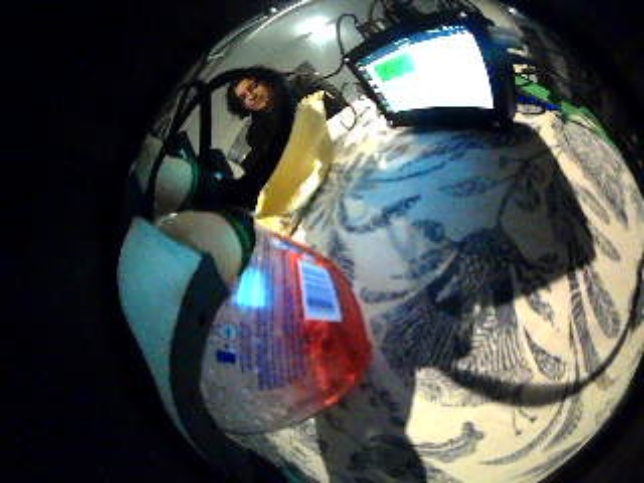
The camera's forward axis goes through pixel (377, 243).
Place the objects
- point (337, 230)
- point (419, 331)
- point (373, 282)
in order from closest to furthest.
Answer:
1. point (419, 331)
2. point (373, 282)
3. point (337, 230)

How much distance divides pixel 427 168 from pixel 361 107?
9.57 inches

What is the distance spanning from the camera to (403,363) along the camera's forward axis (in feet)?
0.24

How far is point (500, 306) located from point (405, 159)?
125 mm

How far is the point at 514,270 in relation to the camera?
6.1 centimetres

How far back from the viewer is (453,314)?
0.233 feet

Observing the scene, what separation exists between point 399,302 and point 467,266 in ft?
0.14

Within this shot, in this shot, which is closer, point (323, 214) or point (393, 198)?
point (393, 198)

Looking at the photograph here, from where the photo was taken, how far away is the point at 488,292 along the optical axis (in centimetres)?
6.5

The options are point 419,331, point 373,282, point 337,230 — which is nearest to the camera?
point 419,331

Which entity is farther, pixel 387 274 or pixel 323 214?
pixel 323 214

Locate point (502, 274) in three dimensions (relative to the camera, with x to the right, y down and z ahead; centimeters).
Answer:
(6.0, 1.5, 6.4)

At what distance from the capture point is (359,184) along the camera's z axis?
0.487ft

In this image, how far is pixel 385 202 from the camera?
0.12 m

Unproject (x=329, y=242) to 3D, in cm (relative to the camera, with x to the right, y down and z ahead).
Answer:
(-4.3, -0.1, 14.4)

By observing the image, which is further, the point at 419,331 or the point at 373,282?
the point at 373,282

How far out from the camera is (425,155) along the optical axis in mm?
116

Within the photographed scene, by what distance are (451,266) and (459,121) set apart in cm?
12.4

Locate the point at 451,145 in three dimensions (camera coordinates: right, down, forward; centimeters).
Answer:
(5.8, -7.6, 10.5)

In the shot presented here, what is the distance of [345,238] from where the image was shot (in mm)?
133

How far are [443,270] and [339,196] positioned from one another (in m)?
0.12

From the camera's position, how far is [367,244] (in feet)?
0.39

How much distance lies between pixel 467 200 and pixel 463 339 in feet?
0.25
